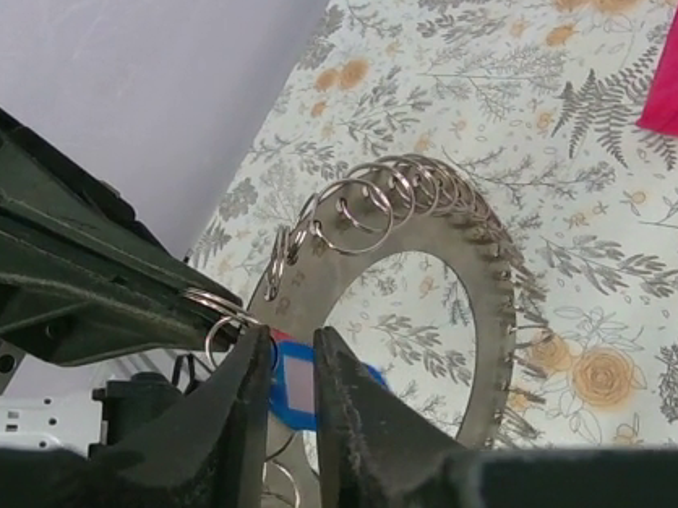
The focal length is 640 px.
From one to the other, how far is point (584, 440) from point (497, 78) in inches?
12.40

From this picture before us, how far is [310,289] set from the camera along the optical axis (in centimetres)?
16.9

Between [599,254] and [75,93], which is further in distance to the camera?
[75,93]

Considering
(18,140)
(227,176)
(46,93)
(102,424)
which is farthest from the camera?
(227,176)

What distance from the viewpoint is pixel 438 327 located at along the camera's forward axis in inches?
20.11

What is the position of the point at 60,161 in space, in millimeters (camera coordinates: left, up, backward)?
(91, 30, -201)

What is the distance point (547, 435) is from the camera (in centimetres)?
42.6

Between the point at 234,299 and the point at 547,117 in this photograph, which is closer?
the point at 234,299

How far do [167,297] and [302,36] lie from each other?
76.6 centimetres

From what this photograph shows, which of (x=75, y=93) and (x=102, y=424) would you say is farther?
(x=75, y=93)

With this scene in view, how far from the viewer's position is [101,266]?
155mm

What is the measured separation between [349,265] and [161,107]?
2.139 feet

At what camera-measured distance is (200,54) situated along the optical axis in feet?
2.55

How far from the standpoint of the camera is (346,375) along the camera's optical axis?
0.11 metres

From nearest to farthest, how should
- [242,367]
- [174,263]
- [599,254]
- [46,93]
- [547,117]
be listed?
[242,367] → [174,263] → [599,254] → [547,117] → [46,93]

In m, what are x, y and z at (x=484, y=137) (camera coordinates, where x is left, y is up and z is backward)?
(-0.123, 0.100, -0.554)

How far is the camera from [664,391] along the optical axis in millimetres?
393

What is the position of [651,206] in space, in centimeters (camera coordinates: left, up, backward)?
(-21.0, 3.2, -44.1)

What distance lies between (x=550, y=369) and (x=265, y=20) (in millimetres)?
583

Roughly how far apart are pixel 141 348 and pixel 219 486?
127 millimetres

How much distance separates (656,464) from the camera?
34 millimetres

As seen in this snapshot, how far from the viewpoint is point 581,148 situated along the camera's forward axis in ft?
1.61

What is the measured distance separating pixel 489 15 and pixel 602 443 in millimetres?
395
